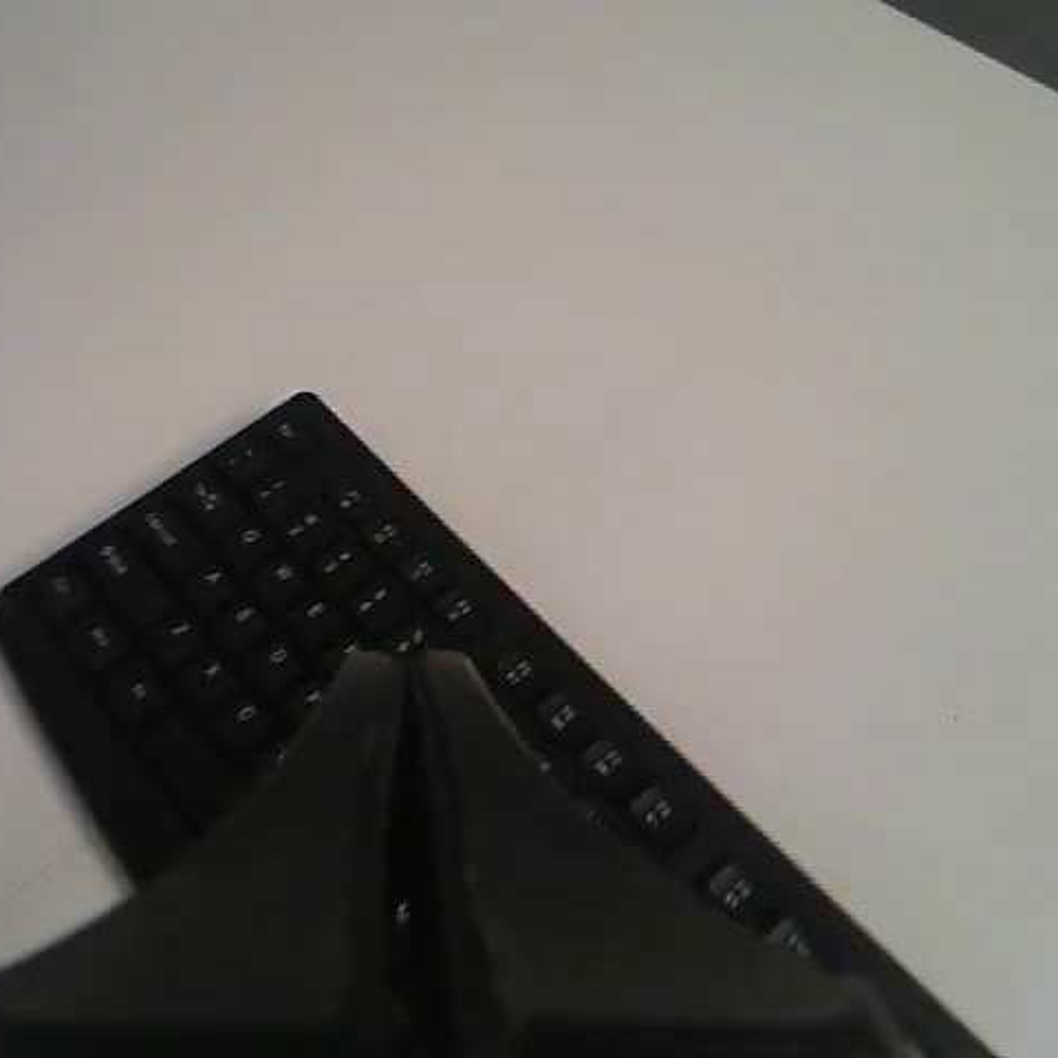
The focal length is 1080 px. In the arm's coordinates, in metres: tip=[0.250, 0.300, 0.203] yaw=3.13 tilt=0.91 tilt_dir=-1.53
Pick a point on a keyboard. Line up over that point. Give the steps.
Keyboard: at (175, 644)
Where the gripper would land: (432, 1018)
Gap right in the image ≈ -0.082 m
Gap up in the image ≈ 0.108 m
Image right, in the arm's axes = (cos(yaw), sin(yaw)) = (cos(3.13), sin(3.13)) = (-1.000, 0.012)
Image up, in the arm's axes = (-sin(yaw), cos(yaw)) = (-0.012, -1.000)
Move = gap right · image right + gap up · image up = -0.082 · (-1.000, 0.012) + 0.108 · (-0.012, -1.000) = (0.081, -0.109) m
New position = tip + move = (0.250, 0.300) + (0.081, -0.109) = (0.331, 0.191) m
Length of the move = √(0.081² + (-0.109)²) = 0.136 m
Lined up before the move (within 0.02 m)? 0.136 ≥ 0.02, so no
